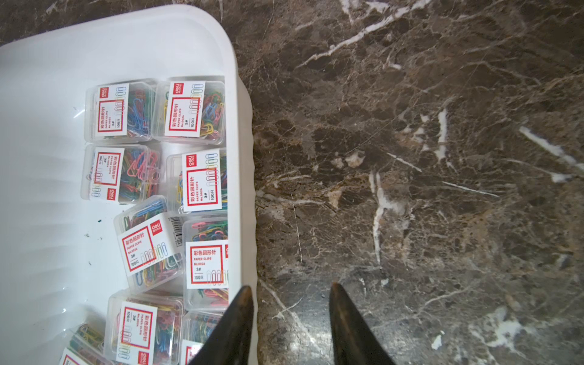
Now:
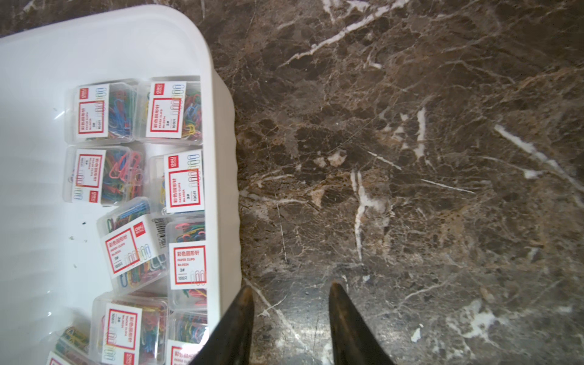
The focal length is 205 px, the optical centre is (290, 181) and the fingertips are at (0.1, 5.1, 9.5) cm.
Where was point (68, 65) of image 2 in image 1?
[90, 65]
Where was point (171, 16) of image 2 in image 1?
[197, 16]
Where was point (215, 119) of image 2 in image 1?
[238, 118]
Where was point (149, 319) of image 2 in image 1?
[164, 318]
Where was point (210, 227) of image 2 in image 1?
[233, 226]
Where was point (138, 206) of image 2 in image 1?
[155, 204]
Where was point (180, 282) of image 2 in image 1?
[196, 281]
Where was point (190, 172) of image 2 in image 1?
[208, 171]
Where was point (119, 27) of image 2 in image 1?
[144, 27]
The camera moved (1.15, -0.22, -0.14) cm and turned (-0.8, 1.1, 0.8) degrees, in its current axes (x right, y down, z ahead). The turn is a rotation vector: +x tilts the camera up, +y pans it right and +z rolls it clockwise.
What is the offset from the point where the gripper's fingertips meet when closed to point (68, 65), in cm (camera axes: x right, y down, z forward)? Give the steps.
Match in image 1: (90, 65)
Lens distortion: small
Without the rotation = (90, 65) rotated by (0.8, -1.1, -0.8) degrees = (79, 62)
Shift in x = 79 - 68 = 11 px
Pixels from centre = 79 - 290 = -211 px
Depth = (focal length * move right - pixels from centre * move ahead) / shift = (205 * 1.15 - (-211) * (-0.14)) / 11 = (235.75 - 29.54) / 11 = 206.21 / 11 = 18.7 cm
Right of the camera: about -20.3 cm
Down from the camera: about -9.9 cm
Offset = (right, down, depth) - fingertips = (-20.3, -9.9, 18.7) - (0.1, 5.1, 9.5) = (-20.4, -15.0, 9.2) cm
Between the fingers? no
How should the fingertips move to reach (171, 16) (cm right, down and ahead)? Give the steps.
Match in image 1: (197, 16)
Lens distortion: small
Without the rotation = (197, 16) rotated by (0.8, -1.1, -0.8) degrees = (189, 11)
Shift in x = 189 - 171 = 18 px
Pixels from centre = 189 - 290 = -101 px
Depth = (focal length * move right - pixels from centre * move ahead) / shift = (205 * 1.15 - (-101) * (-0.14)) / 18 = (235.75 - 14.14) / 18 = 221.61 / 18 = 12.3 cm
Right of the camera: about -7.2 cm
Down from the camera: about -9.3 cm
Offset = (right, down, depth) - fingertips = (-7.2, -9.3, 12.3) - (0.1, 5.1, 9.5) = (-7.3, -14.4, 2.8) cm
Between the fingers? no
